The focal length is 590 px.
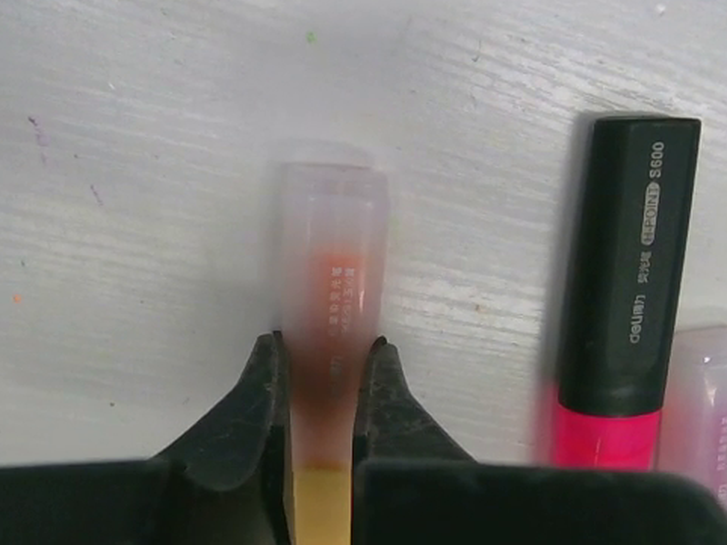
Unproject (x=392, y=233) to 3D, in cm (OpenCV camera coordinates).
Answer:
(0.7, -1.0, 14.5)

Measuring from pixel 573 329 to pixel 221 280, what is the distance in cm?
8.9

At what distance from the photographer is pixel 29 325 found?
5.66 inches

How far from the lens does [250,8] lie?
12.6 cm

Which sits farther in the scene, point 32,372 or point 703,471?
point 32,372

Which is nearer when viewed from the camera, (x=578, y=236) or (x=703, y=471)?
(x=703, y=471)

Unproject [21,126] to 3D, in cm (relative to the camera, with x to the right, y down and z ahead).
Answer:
(-7.5, -3.2, 12.9)

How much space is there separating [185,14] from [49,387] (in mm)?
98

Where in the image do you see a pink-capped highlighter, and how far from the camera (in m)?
(634,264), 0.139 m

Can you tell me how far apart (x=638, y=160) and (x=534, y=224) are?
0.090ft

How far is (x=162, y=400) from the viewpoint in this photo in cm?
15.4

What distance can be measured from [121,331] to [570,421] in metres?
0.12

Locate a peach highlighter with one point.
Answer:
[325, 325]

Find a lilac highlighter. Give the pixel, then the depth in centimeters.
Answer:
(712, 400), 15.3 centimeters

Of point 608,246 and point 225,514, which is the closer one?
point 225,514

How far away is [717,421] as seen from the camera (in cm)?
15.5

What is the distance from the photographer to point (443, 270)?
0.489ft

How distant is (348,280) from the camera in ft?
0.45

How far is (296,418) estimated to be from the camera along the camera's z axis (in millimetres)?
144

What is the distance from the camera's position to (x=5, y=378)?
0.15 m
